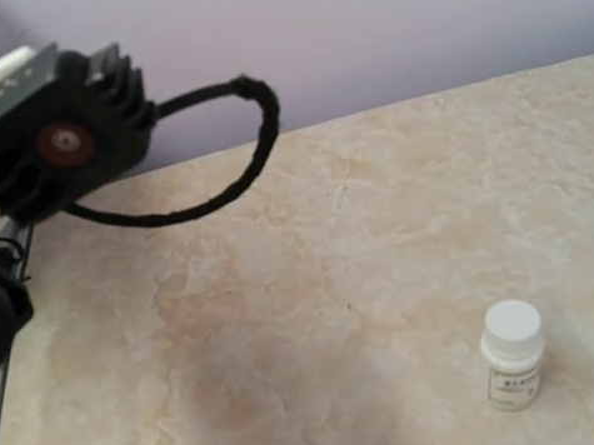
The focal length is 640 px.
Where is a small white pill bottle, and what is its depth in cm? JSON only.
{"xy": [510, 345], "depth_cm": 30.5}
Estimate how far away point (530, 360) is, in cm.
31.1
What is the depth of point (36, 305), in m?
0.51
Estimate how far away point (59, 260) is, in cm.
55.3
